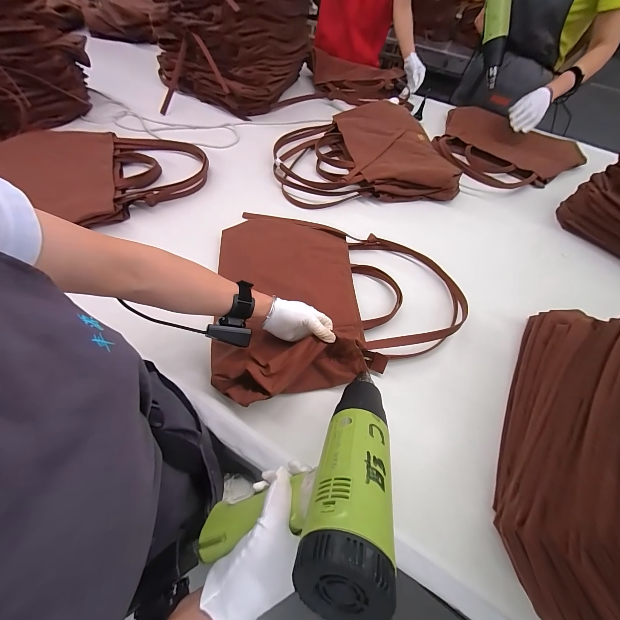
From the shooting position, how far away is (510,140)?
0.898 metres

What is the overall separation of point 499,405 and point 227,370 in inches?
20.15

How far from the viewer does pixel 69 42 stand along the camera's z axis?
75.8 cm

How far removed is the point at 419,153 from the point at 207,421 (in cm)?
89.7

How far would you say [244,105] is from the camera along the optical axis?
2.931 feet

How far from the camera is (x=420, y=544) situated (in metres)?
0.378

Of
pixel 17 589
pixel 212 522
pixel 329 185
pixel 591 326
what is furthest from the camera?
pixel 329 185

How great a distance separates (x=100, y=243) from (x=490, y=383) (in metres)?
0.663

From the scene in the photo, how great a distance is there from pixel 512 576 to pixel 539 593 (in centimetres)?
7.5

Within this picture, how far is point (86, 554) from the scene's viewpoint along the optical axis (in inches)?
6.35

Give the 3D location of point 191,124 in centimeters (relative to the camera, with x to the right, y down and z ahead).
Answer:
(-38.9, -61.1, 87.4)

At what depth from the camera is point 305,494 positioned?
9.59 inches

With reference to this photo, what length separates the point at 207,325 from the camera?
0.415 metres

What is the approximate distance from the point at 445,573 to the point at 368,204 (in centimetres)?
75.3

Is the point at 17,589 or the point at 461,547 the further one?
the point at 461,547

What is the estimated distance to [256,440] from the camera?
1.405 ft

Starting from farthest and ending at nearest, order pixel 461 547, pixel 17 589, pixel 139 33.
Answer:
pixel 139 33 → pixel 461 547 → pixel 17 589

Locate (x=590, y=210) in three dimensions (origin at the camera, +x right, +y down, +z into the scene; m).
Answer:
(0.698, -0.247, 0.660)

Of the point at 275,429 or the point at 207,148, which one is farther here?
the point at 207,148

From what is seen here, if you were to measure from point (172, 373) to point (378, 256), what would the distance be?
0.511m

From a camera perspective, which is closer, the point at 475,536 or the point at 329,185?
the point at 475,536

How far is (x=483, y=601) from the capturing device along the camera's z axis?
0.339 metres

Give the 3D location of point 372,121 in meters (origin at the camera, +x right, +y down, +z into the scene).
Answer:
(0.202, -0.607, 0.855)
